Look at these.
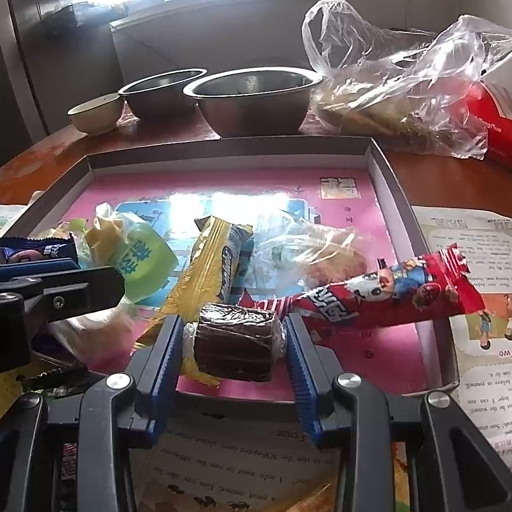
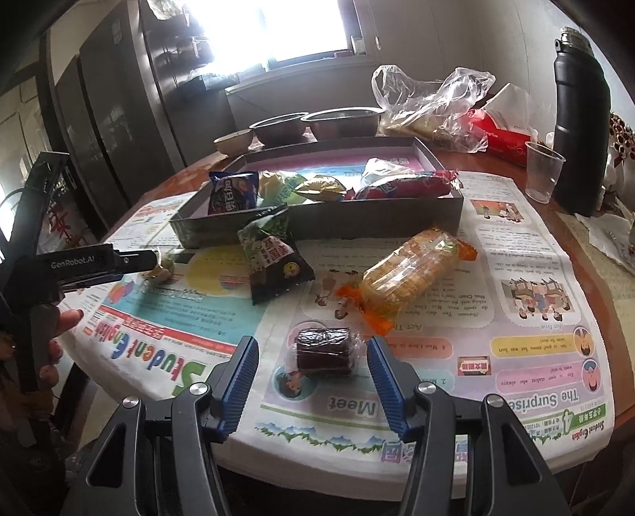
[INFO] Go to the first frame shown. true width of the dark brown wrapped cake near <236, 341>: 3.2 centimetres.
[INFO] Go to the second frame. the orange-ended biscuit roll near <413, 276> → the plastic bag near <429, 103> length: 33.9 centimetres.
